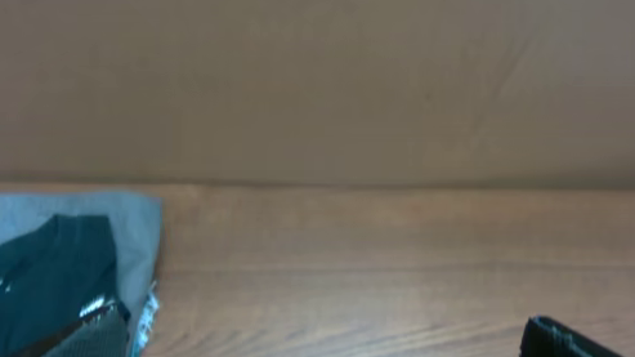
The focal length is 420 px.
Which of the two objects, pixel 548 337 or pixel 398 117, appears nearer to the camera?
pixel 548 337

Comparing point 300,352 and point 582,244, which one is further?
point 582,244

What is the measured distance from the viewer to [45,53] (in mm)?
497

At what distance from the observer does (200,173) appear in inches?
26.49

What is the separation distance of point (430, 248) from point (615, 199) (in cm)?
42.2

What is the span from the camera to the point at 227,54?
20.15 inches

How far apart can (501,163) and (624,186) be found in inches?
11.89

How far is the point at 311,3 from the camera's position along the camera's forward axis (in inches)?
18.41

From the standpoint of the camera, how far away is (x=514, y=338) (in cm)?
55.3

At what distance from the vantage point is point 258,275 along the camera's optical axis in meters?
0.58

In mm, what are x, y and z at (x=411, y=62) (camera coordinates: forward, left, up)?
(537, -121, 149)

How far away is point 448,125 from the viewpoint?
0.63m

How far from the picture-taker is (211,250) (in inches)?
23.67

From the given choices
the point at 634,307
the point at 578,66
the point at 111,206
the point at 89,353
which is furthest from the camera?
the point at 634,307

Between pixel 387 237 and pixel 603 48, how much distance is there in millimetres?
395

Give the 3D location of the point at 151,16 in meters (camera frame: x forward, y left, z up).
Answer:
(0.469, 0.185, 0.180)

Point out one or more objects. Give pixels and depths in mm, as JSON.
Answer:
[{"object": "black T-shirt", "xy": [27, 279], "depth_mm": 432}]

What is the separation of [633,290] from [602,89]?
31.5cm
